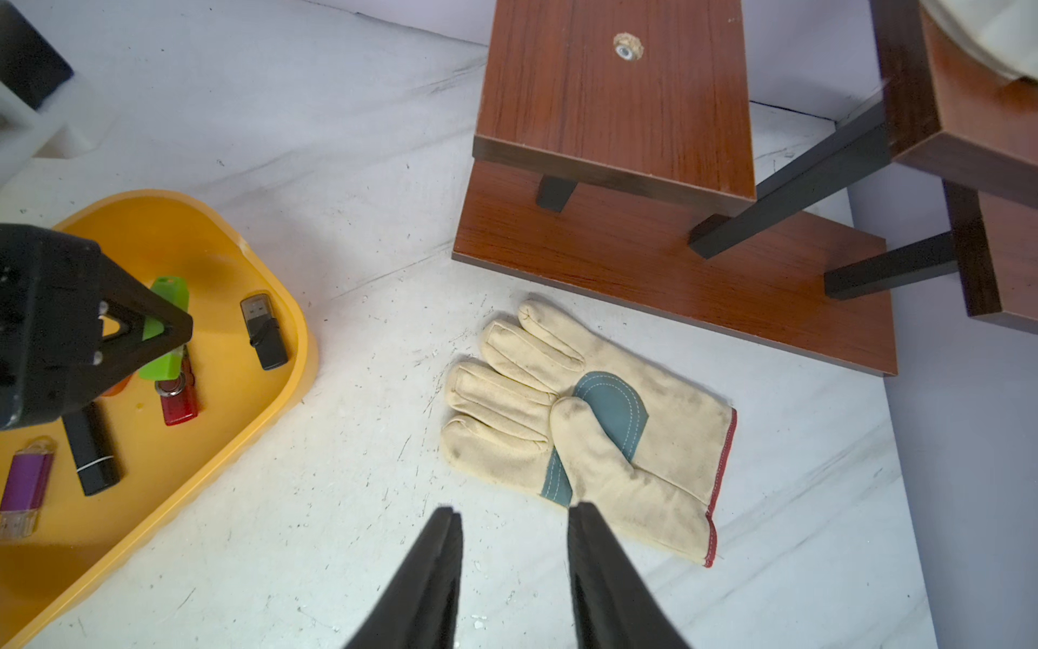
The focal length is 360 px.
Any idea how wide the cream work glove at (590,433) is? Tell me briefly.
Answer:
Maybe 0.129 metres.
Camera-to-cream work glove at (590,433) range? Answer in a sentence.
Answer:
It's 0.290 metres away.
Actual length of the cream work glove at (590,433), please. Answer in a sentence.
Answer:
I'd guess 0.246 metres.
